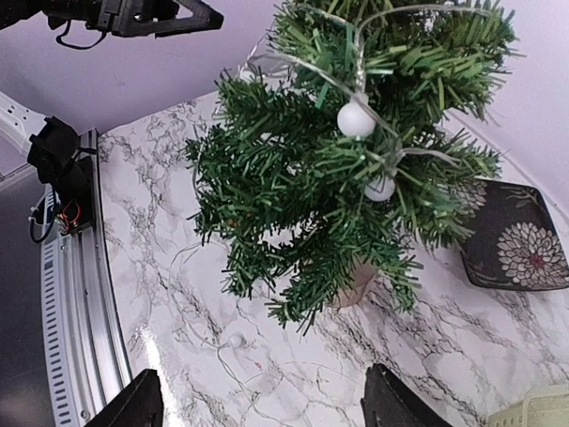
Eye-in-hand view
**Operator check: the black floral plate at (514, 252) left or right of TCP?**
Right

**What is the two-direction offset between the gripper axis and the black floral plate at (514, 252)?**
Right 14.2 in, down 4.3 in

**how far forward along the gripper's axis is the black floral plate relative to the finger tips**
9.6 in

